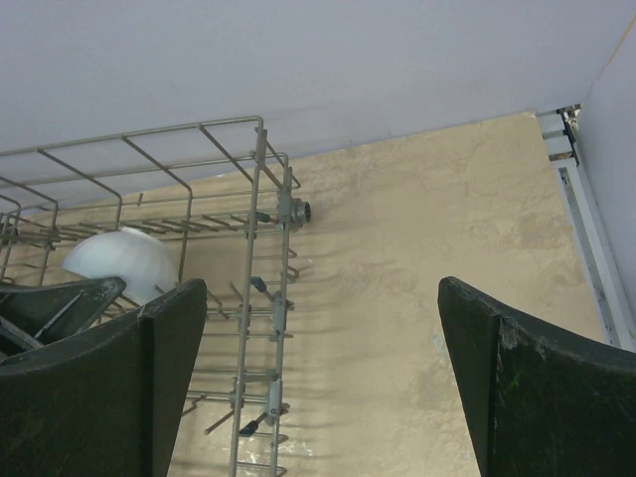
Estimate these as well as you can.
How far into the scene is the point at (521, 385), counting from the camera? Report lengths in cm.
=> 8.7
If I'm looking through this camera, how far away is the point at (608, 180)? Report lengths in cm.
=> 41.5
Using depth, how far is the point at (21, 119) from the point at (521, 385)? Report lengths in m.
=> 0.534
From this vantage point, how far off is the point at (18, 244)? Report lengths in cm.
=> 59.0
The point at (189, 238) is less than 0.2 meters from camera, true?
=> no
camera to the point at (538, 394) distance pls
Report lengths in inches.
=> 3.1
